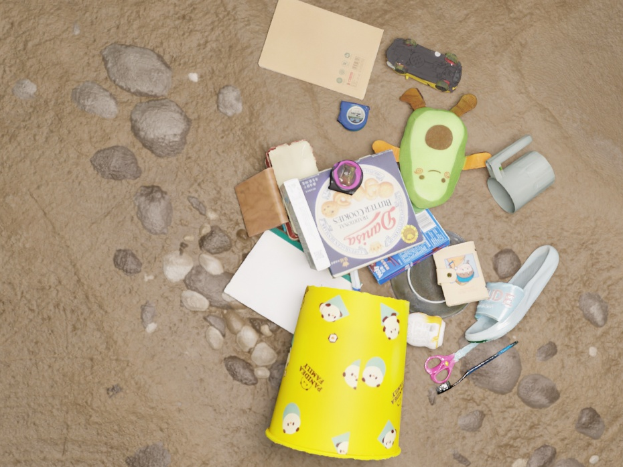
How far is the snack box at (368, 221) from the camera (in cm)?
109.2
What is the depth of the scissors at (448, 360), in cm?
118.6
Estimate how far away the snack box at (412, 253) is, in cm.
115.7
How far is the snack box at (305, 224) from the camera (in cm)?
104.6
